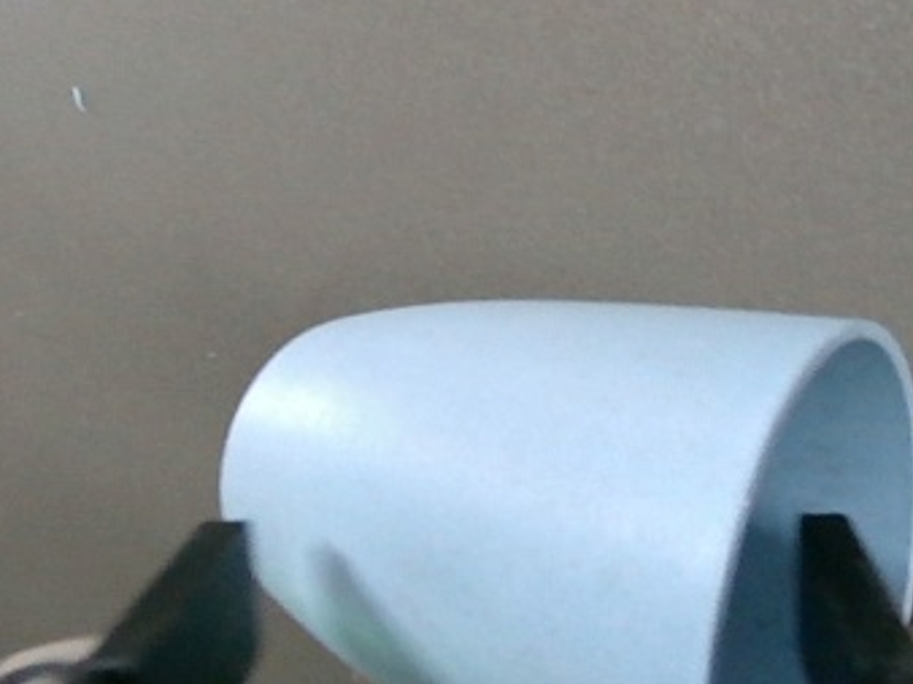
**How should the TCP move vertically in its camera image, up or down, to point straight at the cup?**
Up

